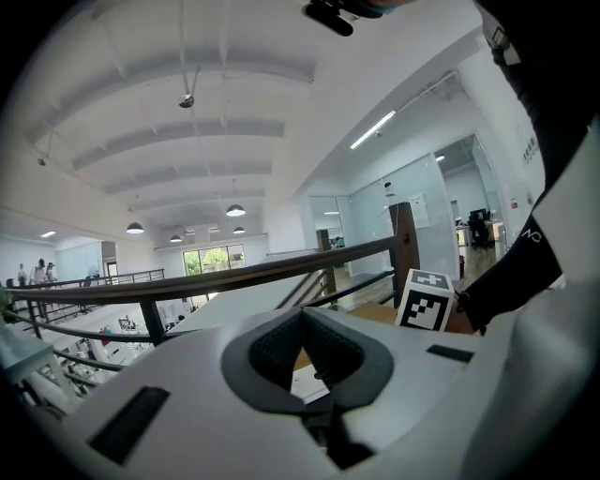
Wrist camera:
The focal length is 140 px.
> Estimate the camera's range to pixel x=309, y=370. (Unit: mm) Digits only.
223
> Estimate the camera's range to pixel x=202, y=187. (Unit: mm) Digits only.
3732
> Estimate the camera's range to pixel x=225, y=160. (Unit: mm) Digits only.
3142
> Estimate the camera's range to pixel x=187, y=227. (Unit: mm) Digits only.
4778
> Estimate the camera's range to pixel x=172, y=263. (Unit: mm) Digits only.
4900
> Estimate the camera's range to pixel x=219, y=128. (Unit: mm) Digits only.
2199
